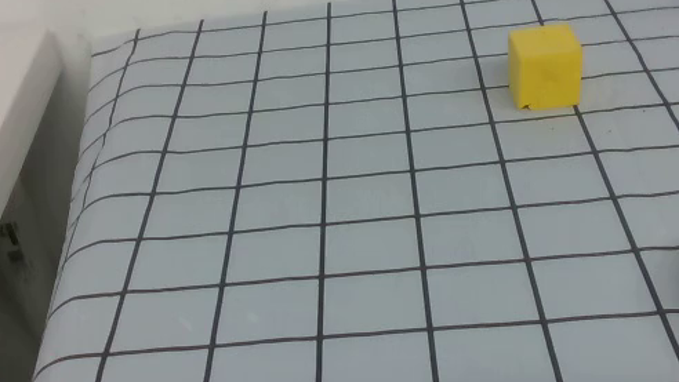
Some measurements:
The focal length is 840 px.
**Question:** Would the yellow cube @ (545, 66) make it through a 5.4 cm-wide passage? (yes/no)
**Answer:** yes

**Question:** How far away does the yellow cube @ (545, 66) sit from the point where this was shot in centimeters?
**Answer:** 47.0 cm

